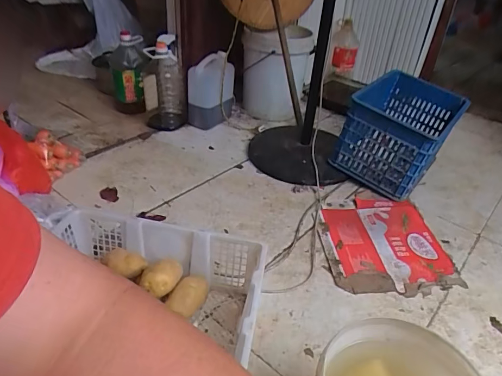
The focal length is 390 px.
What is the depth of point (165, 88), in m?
1.397
